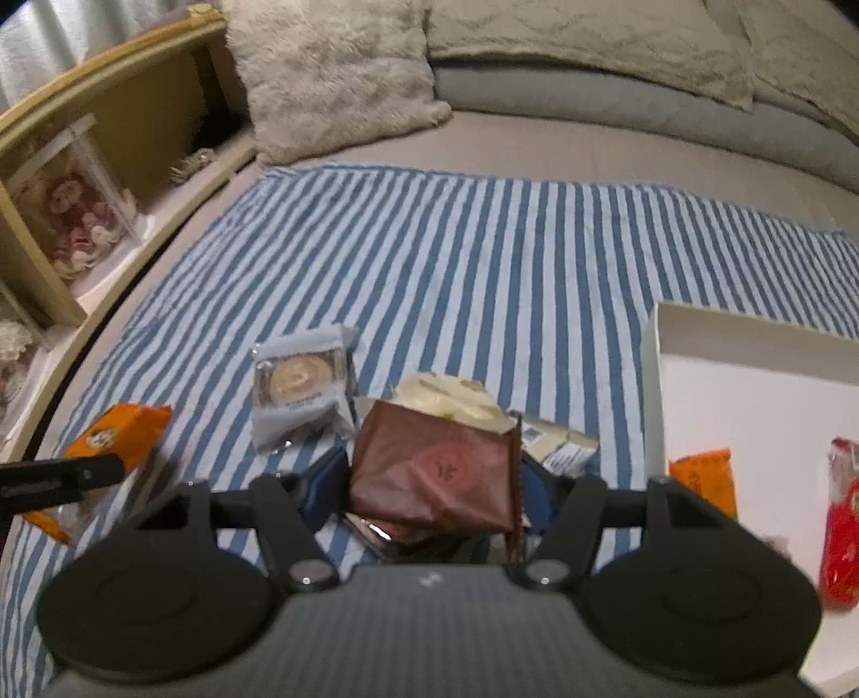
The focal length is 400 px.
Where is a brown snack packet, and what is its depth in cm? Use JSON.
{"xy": [441, 470], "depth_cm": 12.0}
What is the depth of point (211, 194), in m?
0.535
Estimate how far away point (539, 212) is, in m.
0.404
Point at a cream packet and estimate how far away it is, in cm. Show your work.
Pixel: (446, 398)
Edges: (399, 383), (508, 413)
Size in pixels = √((508 − 399)² + (413 − 383)²) = 113 px
Actual size ≈ 6.7 cm
Depth = focal length × actual size / size in pixels = 400 × 6.7 / 113 = 23.7 cm
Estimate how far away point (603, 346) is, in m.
0.292
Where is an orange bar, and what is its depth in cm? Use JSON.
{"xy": [704, 478], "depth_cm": 18.2}
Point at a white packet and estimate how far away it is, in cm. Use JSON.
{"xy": [564, 451], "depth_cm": 22.0}
